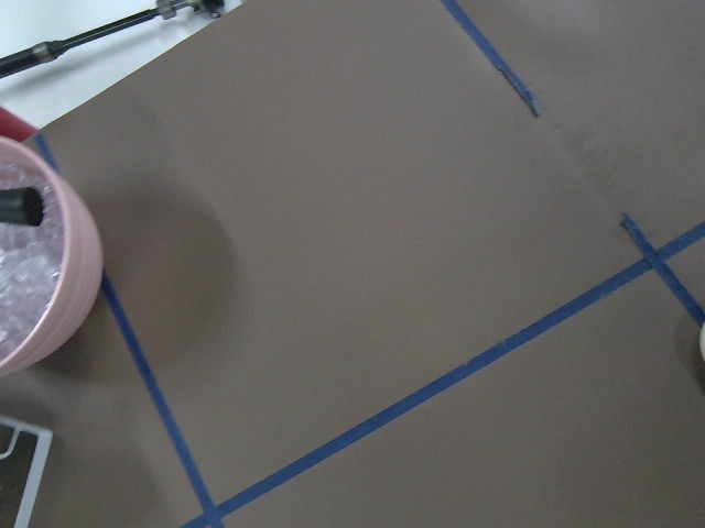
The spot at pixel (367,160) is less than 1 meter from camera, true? Yes.
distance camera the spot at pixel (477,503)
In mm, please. That's 376 millimeters.
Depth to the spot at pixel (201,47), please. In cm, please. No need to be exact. Somewhere near 49 centimeters.
